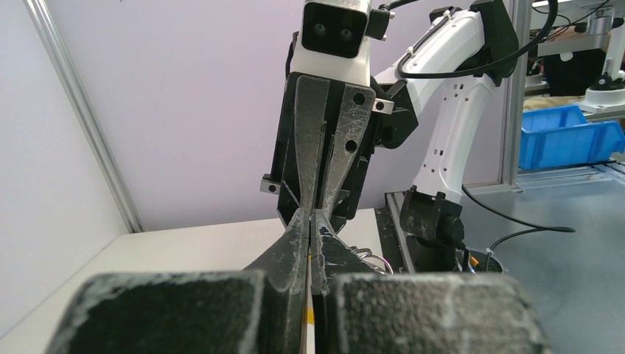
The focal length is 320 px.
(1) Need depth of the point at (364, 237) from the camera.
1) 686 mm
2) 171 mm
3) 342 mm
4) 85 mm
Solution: 1
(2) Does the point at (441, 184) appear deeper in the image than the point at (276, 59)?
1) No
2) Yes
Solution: 1
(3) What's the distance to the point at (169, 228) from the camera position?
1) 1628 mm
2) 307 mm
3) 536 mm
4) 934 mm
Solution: 4
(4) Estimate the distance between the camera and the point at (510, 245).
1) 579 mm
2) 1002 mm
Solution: 1
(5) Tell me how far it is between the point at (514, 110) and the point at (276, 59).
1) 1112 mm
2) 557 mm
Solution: 2
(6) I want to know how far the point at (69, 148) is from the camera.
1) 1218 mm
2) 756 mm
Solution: 2
